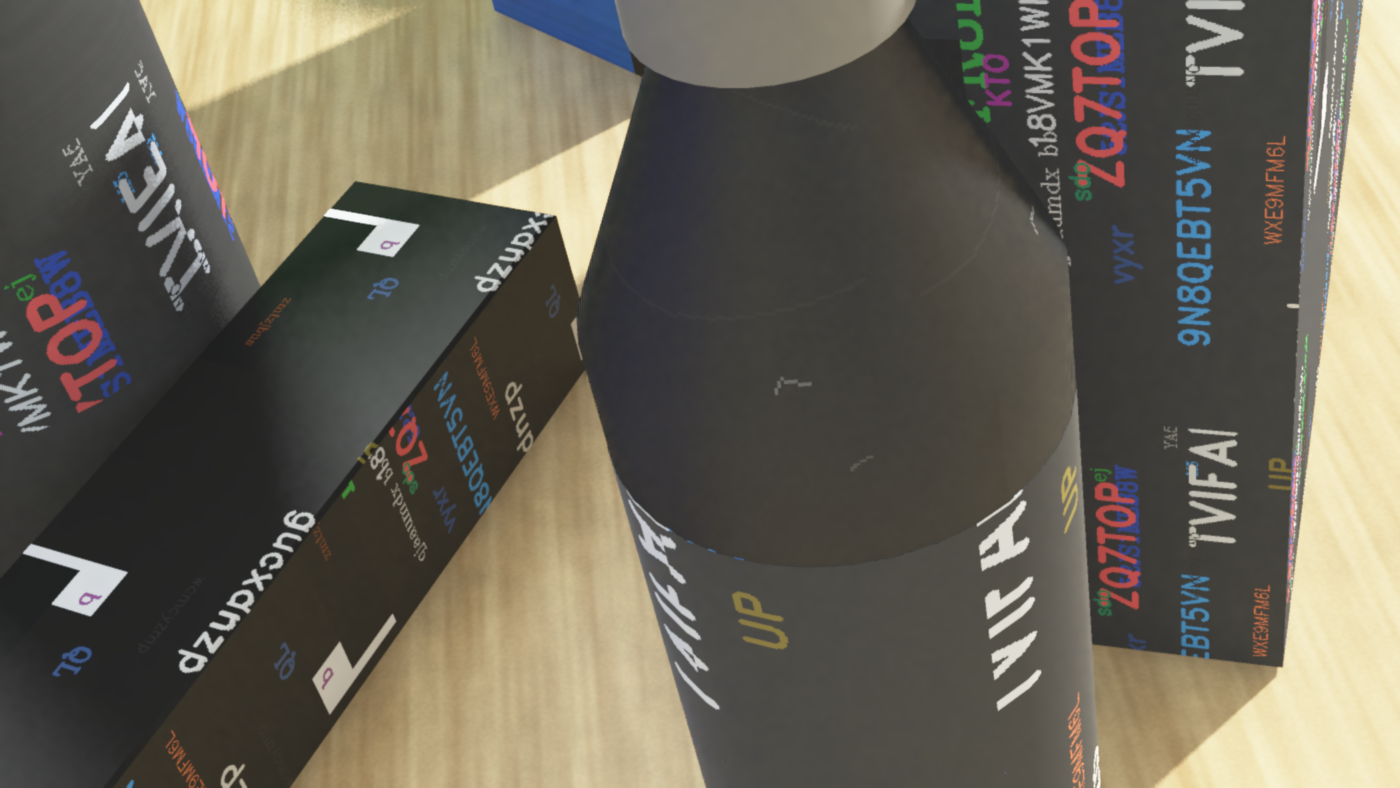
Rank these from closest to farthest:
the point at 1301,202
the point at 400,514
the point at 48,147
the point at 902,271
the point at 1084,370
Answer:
1. the point at 902,271
2. the point at 1301,202
3. the point at 1084,370
4. the point at 48,147
5. the point at 400,514

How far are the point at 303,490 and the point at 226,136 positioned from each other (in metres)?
0.180

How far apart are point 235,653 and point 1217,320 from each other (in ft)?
0.517

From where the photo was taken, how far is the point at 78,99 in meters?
0.324

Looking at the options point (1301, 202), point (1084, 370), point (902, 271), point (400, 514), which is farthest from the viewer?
point (400, 514)

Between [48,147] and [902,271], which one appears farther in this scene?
[48,147]

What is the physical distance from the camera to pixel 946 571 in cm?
21.5

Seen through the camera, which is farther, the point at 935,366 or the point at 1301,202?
the point at 1301,202

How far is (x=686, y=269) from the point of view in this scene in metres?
0.199

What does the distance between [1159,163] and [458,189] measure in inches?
8.96

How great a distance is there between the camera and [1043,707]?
24.2cm

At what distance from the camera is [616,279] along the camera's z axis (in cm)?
20.9

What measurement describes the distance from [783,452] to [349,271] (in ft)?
0.608

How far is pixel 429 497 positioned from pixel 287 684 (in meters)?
0.045

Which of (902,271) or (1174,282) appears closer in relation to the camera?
(902,271)

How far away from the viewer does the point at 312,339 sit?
35.5cm

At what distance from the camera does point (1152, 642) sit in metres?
0.316

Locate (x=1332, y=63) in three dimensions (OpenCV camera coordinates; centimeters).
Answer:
(9.7, -5.1, 30.0)

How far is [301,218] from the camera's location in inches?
17.69

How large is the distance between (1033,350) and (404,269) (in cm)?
18.4

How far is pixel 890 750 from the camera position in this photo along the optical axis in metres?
0.234

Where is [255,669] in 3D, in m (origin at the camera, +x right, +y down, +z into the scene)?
(-0.071, 0.044, 0.314)

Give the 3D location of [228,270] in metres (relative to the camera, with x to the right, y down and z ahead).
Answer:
(-0.089, -0.023, 0.371)
